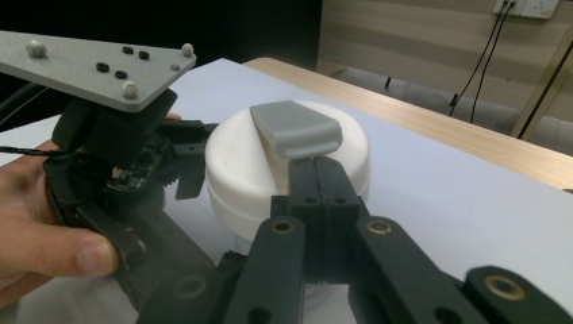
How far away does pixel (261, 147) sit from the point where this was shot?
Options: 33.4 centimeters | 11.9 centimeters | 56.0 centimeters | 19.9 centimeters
11.9 centimeters
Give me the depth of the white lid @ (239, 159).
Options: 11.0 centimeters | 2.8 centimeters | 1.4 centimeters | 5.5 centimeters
11.0 centimeters
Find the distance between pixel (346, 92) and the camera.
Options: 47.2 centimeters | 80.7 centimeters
47.2 centimeters
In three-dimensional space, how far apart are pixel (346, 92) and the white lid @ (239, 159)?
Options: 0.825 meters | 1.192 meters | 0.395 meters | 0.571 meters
0.395 meters
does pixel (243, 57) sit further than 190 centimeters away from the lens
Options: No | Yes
No
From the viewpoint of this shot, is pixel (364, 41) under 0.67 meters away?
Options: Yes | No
No
